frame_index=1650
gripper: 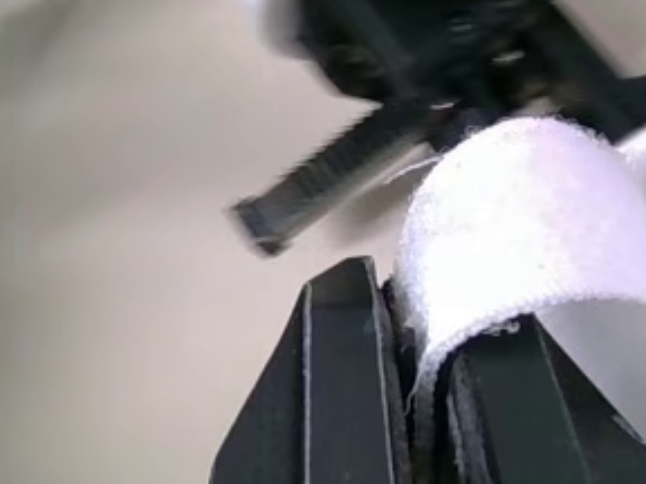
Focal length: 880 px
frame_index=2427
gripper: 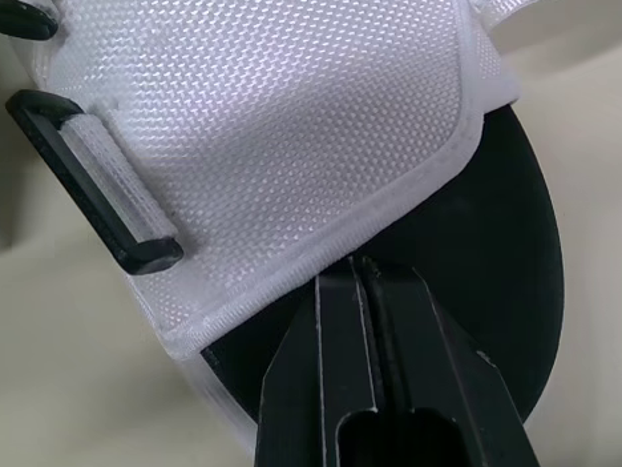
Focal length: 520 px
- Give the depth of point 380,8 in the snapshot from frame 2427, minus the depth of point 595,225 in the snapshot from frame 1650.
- 2.2 cm
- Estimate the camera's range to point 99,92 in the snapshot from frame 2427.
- 9.3 cm
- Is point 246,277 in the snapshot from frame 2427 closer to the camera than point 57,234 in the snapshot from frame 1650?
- yes
